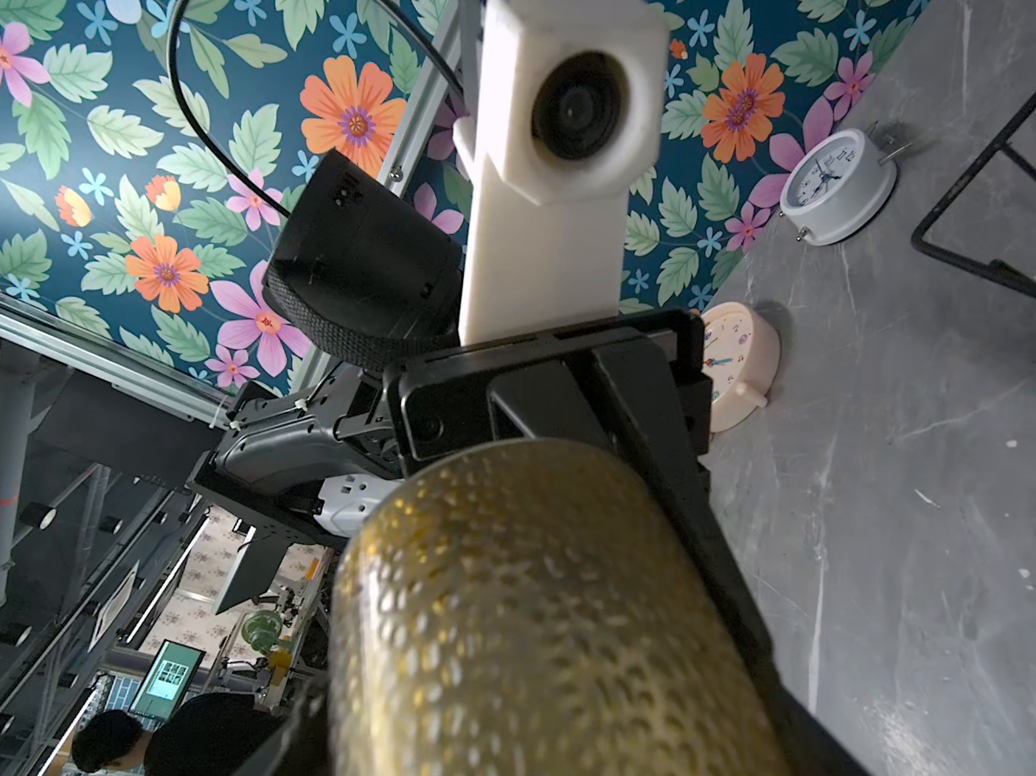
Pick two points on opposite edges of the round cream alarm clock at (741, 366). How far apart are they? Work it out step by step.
Real span ~ 11.2 cm
Endpoints: (740, 303), (742, 419)
Span in the image = sqrt((742 - 740)**2 + (419 - 303)**2) = 116 px
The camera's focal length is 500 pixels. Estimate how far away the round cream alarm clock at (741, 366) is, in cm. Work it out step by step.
Distance from the camera = focal length * real span / span in the image = 500 * 11.2 / 116 = 48.3 cm
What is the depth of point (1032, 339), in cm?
29.7
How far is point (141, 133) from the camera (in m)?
0.538
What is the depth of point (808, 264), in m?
0.489
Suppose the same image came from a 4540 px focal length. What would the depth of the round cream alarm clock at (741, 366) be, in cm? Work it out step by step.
Distance from the camera = focal length * real span / span in the image = 4540 * 11.2 / 116 = 438.3 cm
